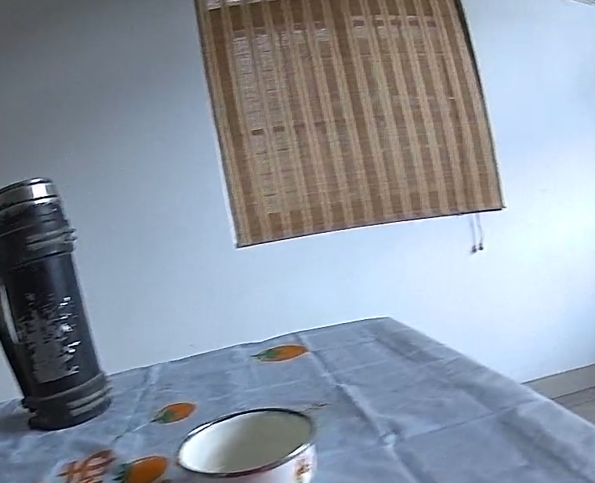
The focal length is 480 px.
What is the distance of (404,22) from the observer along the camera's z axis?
6.660ft

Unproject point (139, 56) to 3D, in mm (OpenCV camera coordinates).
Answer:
(-642, -810, 1852)

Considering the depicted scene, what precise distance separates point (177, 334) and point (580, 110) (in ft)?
7.299

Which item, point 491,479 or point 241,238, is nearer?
point 491,479

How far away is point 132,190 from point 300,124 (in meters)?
0.723

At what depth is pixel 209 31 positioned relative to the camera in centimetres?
192.6

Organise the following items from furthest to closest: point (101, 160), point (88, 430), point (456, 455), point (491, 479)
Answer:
point (101, 160) → point (88, 430) → point (456, 455) → point (491, 479)

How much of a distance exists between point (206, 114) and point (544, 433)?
1.786 m

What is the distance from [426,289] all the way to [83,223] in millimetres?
1460

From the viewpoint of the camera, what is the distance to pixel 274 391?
1.851ft

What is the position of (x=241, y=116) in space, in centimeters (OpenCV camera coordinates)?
(-22.5, -52.8, 195.3)

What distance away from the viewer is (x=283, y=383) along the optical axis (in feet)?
1.935

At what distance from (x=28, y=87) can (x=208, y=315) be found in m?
1.294

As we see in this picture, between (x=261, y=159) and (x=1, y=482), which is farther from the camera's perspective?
(x=261, y=159)

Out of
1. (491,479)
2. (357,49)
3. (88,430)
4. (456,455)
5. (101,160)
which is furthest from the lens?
(357,49)

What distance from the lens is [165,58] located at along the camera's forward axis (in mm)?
1868

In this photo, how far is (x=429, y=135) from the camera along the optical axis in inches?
80.43

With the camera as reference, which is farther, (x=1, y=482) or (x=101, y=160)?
(x=101, y=160)

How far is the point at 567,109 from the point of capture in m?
2.118

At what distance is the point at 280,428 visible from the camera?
0.367m

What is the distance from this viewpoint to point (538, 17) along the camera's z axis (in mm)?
2097

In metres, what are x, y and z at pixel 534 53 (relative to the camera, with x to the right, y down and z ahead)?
(1.138, -1.021, 2.094)

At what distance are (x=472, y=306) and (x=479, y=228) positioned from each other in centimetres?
35.3
